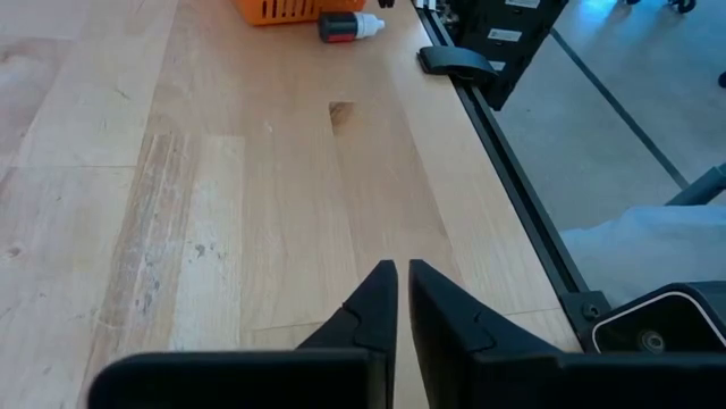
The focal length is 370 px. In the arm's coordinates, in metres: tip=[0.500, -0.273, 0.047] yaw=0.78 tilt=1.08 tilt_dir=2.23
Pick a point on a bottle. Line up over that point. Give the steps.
Bottle: at (342, 26)
Spot straight below the gripper: (366, 330)
Offset right in the image ≈ -0.025 m
Offset up in the image ≈ 0.204 m
Image right, in the arm's axes = (cos(yaw), sin(yaw)) = (cos(0.78), sin(0.78)) = (0.711, 0.703)
Image up, in the arm's axes = (-sin(yaw), cos(yaw)) = (-0.703, 0.711)
Move = offset right × image right + offset up × image up = -0.025 × (0.711, 0.703) + 0.204 × (-0.703, 0.711) = (-0.161, 0.127) m
Target = tip + move = (0.500, -0.273) + (-0.161, 0.127) = (0.339, -0.146) m
Length of the move = √((-0.161)² + 0.127²) = 0.205 m
Lined up before the move (within 0.02 m)? 0.205 ≥ 0.02, so no
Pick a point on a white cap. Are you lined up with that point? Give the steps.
White cap: at (371, 23)
Spot straight below the gripper: (366, 330)
Offset right in the image ≈ -0.004 m
Offset up in the image ≈ 0.218 m
Image right, in the arm's axes = (cos(yaw), sin(yaw)) = (cos(0.78), sin(0.78)) = (0.711, 0.703)
Image up, in the arm's axes = (-sin(yaw), cos(yaw)) = (-0.703, 0.711)
Move = offset right × image right + offset up × image up = -0.004 × (0.711, 0.703) + 0.218 × (-0.703, 0.711) = (-0.156, 0.152) m
Target = tip + move = (0.500, -0.273) + (-0.156, 0.152) = (0.344, -0.121) m
Length of the move = √((-0.156)² + 0.152²) = 0.218 m
Lined up (within 0.02 m)? 0.218 ≥ 0.02, so no
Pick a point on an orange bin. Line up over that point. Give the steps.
Orange bin: at (266, 16)
Spot straight below the gripper: (366, 330)
Offset right in the image ≈ -0.077 m
Offset up in the image ≈ 0.205 m
Image right, in the arm's axes = (cos(yaw), sin(yaw)) = (cos(0.78), sin(0.78)) = (0.711, 0.703)
Image up, in the arm's axes = (-sin(yaw), cos(yaw)) = (-0.703, 0.711)
Move = offset right × image right + offset up × image up = -0.077 × (0.711, 0.703) + 0.205 × (-0.703, 0.711) = (-0.199, 0.092) m
Target = tip + move = (0.500, -0.273) + (-0.199, 0.092) = (0.301, -0.181) m
Length of the move = √((-0.199)² + 0.092²) = 0.219 m
Lined up before the move (within 0.02 m)? 0.219 ≥ 0.02, so no
